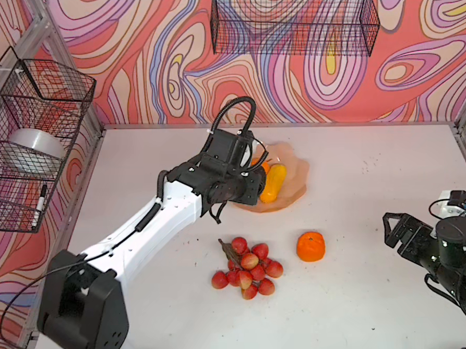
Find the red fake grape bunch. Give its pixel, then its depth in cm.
(250, 269), 86.4 cm
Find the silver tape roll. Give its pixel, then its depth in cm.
(31, 145), 75.4 cm
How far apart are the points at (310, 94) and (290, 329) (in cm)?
69.0
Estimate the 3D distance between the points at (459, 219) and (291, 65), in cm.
70.8
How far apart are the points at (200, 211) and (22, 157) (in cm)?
38.7
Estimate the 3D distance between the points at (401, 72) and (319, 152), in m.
0.34
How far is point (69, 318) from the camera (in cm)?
45.4
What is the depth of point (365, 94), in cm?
119.7
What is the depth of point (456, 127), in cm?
127.3
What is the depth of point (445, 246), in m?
0.54
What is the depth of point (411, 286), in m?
0.91
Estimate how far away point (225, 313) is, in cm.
86.5
